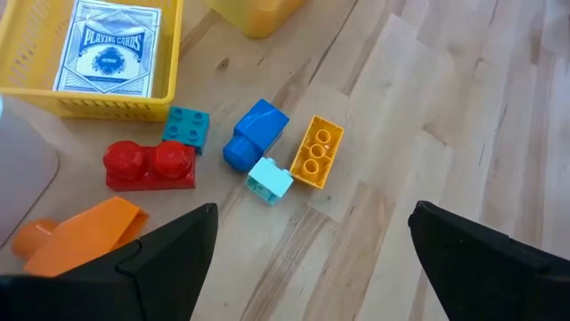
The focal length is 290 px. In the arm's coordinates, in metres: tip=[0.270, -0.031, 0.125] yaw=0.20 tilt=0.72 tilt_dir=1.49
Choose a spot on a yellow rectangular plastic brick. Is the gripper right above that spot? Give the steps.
Yellow rectangular plastic brick: pixel (317, 151)
Going straight down, the gripper lands at: (260, 242)
Offset right in the image ≈ 0.046 m
Offset up in the image ≈ 0.078 m
Image right, in the arm's axes = (cos(yaw), sin(yaw)) = (cos(0.20), sin(0.20)) = (0.980, 0.199)
Image up, in the arm's axes = (-sin(yaw), cos(yaw)) = (-0.199, 0.980)
Move = offset right × image right + offset up × image up = 0.046 × (0.980, 0.199) + 0.078 × (-0.199, 0.980) = (0.030, 0.086) m
New position = tip + move = (0.270, -0.031) + (0.030, 0.086) = (0.300, 0.055) m
Distance to move = √(0.030² + 0.086²) = 0.091 m
Lined up (within 0.02 m)? 0.091 ≥ 0.02, so no
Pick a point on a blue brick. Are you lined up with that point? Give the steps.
Blue brick: pixel (187, 127)
Going straight down, the gripper lands at: (260, 242)
Offset right in the image ≈ -0.066 m
Offset up in the image ≈ 0.089 m
Image right, in the arm's axes = (cos(yaw), sin(yaw)) = (cos(0.20), sin(0.20)) = (0.980, 0.199)
Image up, in the arm's axes = (-sin(yaw), cos(yaw)) = (-0.199, 0.980)
Move = offset right × image right + offset up × image up = -0.066 × (0.980, 0.199) + 0.089 × (-0.199, 0.980) = (-0.082, 0.074) m
New position = tip + move = (0.270, -0.031) + (-0.082, 0.074) = (0.188, 0.043) m
Distance to move = √((-0.082)² + 0.074²) = 0.110 m
Lined up (within 0.02 m)? 0.110 ≥ 0.02, so no
